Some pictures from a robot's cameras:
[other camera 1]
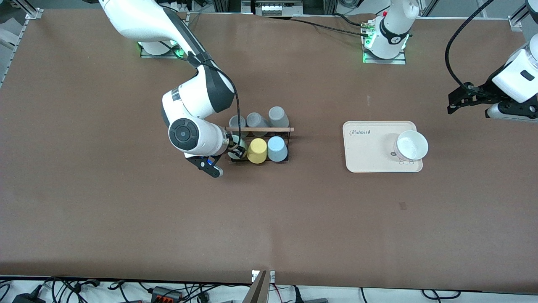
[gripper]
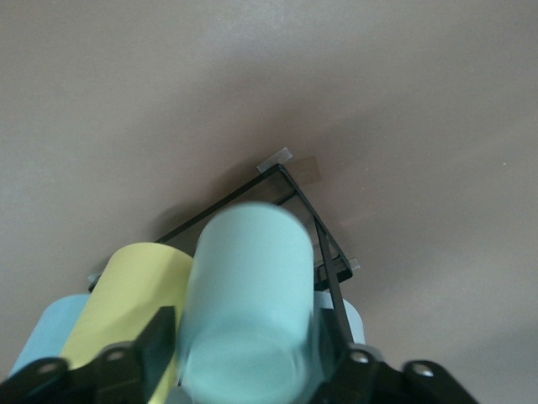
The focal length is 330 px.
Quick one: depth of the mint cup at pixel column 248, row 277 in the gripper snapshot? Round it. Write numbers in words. fourteen centimetres
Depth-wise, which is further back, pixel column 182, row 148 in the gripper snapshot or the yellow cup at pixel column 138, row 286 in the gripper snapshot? pixel column 182, row 148 in the gripper snapshot
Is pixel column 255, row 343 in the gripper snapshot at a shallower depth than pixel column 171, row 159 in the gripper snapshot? yes
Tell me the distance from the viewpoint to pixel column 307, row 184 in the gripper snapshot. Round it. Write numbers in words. twenty-eight centimetres
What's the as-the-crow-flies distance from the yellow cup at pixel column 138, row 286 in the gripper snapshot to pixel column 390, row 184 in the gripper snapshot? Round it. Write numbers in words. twenty-two centimetres
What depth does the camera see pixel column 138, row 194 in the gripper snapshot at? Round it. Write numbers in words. twenty-nine centimetres
